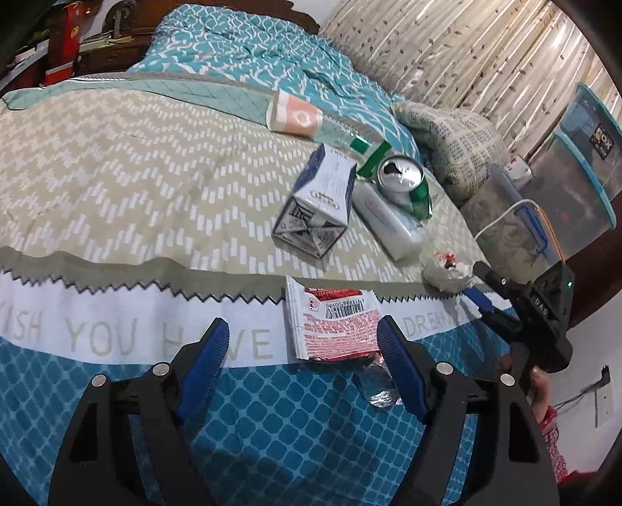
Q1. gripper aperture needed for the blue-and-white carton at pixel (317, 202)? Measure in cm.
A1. roughly 4.6 cm

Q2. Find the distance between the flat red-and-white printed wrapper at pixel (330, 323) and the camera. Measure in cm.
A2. roughly 15.6 cm

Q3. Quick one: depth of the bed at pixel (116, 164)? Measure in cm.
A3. roughly 14.7 cm

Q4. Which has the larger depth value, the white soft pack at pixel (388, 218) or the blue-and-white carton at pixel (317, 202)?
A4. the white soft pack

